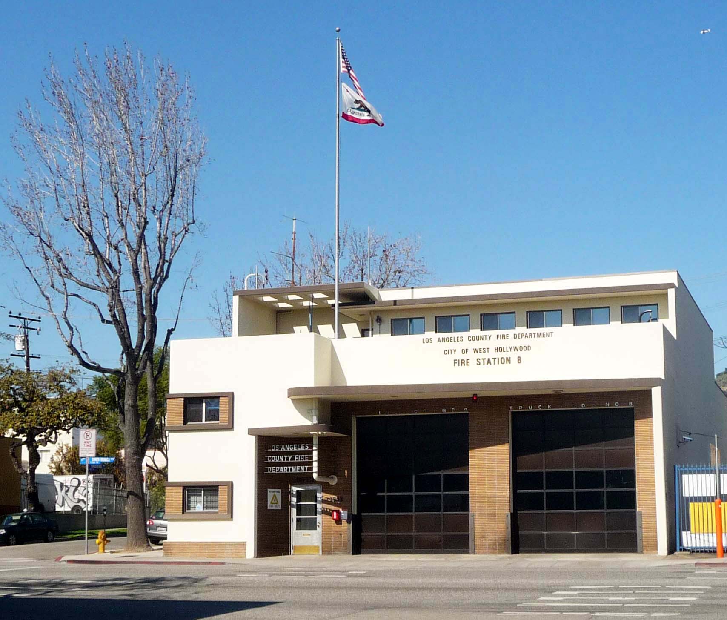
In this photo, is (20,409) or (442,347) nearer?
(442,347)

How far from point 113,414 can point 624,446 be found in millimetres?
57733

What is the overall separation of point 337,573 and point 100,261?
51.4 feet

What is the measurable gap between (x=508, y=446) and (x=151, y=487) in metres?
46.2

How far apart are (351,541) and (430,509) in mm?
2767

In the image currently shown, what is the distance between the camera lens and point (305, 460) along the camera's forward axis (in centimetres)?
3178

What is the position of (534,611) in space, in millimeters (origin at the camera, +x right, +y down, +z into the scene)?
(2668, 4702, 15328)

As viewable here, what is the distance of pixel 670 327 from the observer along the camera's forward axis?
33906 millimetres

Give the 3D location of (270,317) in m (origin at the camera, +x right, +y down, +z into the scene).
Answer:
(-3.73, 0.30, 39.34)

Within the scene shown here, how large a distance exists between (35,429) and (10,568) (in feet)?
71.3

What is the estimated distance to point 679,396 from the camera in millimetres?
33000

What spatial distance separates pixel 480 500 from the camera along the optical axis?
99.4 feet

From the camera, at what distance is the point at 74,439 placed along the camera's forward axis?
189 ft

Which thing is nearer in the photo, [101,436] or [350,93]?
[350,93]

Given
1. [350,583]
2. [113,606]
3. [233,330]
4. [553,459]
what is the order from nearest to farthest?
[113,606] < [350,583] < [553,459] < [233,330]

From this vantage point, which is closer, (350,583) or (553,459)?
(350,583)

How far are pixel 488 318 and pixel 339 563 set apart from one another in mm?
11904

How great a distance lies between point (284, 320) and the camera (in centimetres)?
3981

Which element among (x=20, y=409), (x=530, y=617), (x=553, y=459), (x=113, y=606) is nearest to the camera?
(x=530, y=617)

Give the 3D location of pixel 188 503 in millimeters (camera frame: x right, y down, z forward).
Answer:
(-5756, 6373, 32344)

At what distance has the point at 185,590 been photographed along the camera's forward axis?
800 inches

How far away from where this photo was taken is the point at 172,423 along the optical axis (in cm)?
3266

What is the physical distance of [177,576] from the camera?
24203 mm
